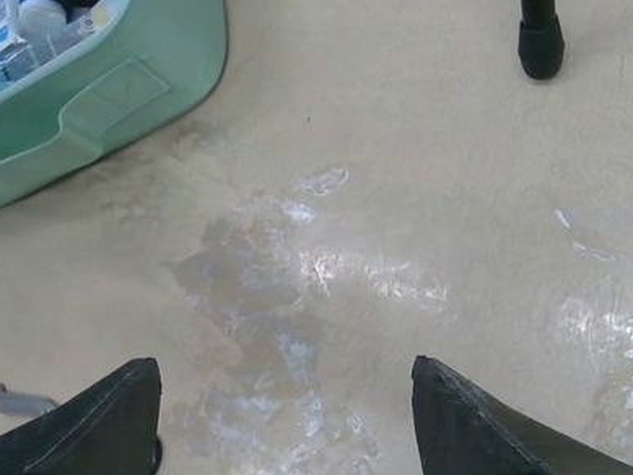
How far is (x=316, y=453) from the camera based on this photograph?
29.8 cm

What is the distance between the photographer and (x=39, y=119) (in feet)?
1.16

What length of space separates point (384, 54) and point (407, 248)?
0.337 ft

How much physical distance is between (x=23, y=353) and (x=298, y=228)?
0.685 feet

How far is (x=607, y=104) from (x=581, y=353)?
0.11m

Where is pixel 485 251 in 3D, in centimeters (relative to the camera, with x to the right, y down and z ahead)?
(7.5, 0.7, 28.7)

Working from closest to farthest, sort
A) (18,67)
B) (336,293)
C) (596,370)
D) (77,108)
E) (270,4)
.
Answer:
(596,370) → (336,293) → (77,108) → (270,4) → (18,67)

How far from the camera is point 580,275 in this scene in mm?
267

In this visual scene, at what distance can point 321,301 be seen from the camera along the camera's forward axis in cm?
31.6

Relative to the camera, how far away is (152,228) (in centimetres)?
37.7

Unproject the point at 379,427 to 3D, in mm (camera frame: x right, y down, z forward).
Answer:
(29, 87, 288)

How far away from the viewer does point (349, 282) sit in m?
0.31

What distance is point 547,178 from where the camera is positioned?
0.930ft

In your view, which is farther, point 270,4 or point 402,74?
point 270,4

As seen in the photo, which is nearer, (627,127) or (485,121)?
(627,127)

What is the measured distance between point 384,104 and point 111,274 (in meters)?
0.19

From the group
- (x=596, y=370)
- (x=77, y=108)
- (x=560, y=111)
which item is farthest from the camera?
(x=77, y=108)

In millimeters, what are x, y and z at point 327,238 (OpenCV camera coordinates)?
(5, 1, 324)

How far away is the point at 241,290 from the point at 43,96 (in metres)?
0.15

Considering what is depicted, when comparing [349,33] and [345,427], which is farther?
[349,33]

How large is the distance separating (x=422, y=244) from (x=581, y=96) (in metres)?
0.09

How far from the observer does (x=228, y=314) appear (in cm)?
33.8

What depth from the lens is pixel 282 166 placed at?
1.136 feet
